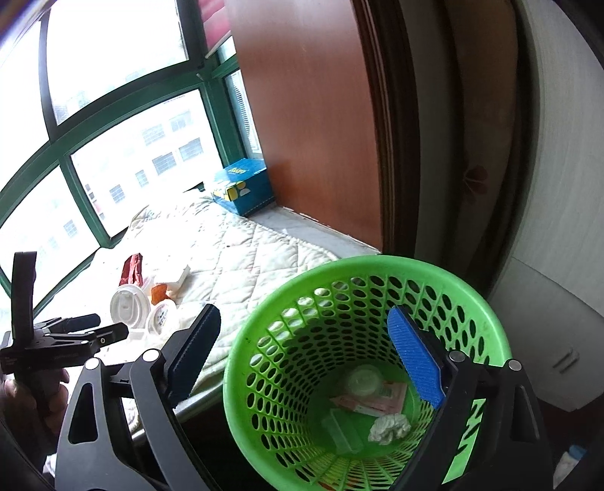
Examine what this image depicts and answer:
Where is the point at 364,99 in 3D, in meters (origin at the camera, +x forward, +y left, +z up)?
(0.223, -0.069, 0.165)

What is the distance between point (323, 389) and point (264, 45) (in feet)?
1.921

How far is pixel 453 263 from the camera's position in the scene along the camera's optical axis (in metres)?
0.599

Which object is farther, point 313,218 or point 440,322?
point 313,218

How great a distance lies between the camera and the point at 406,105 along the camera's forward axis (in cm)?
23.3

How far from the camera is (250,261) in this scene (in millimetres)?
398

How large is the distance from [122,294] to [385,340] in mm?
445

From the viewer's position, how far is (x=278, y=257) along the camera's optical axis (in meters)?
0.388

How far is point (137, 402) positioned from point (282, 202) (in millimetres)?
501

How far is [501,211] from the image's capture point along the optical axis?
421 millimetres

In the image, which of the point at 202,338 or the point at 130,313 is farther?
the point at 130,313

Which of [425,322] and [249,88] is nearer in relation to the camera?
[425,322]

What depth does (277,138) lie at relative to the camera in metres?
0.403

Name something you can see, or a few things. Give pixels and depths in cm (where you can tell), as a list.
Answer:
- clear cup (364, 378)
- pink packet (374, 400): 31.1 cm
- green basket (487, 321): 16.7 cm
- crumpled tissue (389, 423): 25.2 cm

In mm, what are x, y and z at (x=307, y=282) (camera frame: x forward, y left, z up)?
(263, -3, -43)

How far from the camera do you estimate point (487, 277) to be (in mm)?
515

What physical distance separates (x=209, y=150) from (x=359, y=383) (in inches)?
36.29

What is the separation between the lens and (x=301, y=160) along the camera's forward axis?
1.265ft
